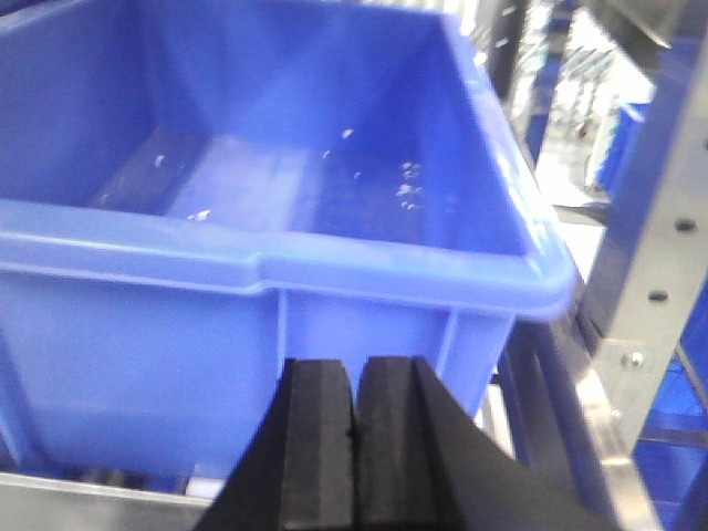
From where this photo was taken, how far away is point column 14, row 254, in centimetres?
19.3 cm, roughly.
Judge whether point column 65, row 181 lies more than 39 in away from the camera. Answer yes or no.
No
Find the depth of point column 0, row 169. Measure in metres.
It's 0.381 m away.
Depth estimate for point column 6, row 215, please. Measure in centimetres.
Roughly 19.7 cm from the viewpoint.
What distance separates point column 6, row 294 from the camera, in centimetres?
The camera is 21.6 cm from point column 6, row 294.
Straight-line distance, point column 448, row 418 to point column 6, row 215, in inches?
About 7.1 in apart.
